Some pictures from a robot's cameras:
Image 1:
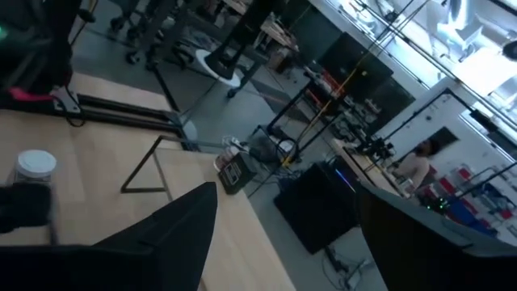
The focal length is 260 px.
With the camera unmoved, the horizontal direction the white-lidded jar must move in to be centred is right.
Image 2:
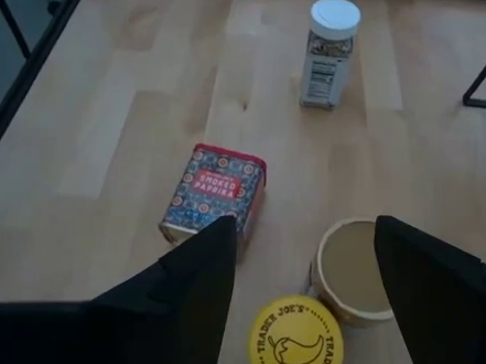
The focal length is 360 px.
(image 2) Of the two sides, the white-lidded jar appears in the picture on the right.
